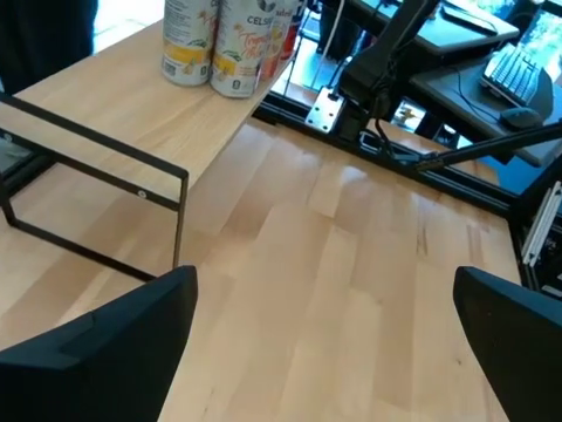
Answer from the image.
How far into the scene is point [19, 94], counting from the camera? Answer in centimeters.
36.8 cm
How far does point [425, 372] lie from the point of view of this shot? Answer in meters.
0.445 m
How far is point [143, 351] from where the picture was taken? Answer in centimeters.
7.6 cm
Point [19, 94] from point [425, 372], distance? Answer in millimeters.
529 mm
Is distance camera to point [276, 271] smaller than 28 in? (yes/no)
yes
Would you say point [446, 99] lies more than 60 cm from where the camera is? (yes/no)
yes
